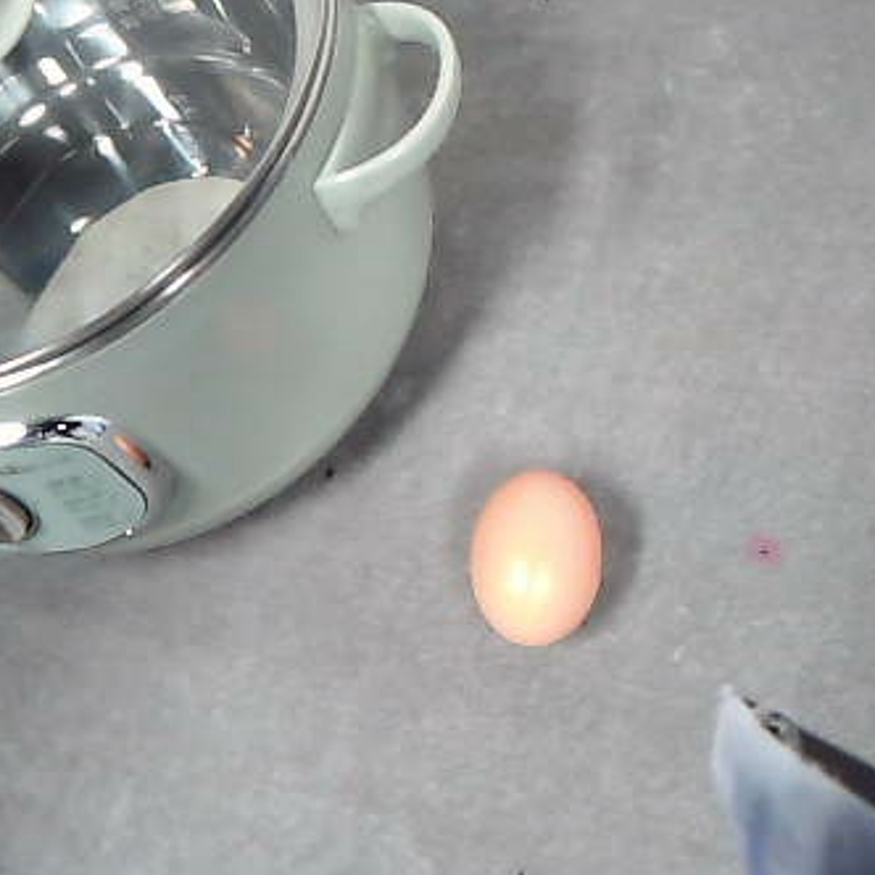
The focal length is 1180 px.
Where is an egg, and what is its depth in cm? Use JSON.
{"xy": [536, 557], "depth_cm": 37.5}
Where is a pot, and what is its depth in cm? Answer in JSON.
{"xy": [106, 262], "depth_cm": 49.8}
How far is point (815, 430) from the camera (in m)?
0.40
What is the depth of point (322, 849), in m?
0.39
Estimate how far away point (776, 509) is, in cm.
39.4
